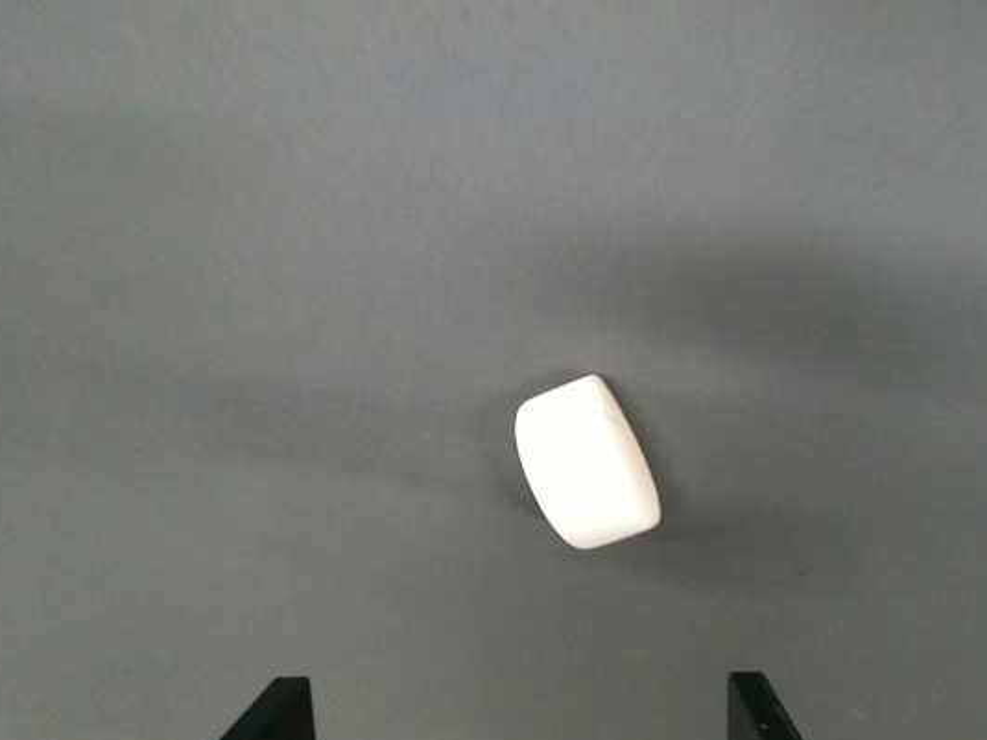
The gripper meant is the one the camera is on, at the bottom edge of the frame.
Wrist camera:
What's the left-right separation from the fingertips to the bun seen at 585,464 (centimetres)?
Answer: right: 1.6
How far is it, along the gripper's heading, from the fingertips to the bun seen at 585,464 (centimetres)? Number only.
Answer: 9.2
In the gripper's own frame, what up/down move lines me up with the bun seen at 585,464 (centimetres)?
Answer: up: 5.0
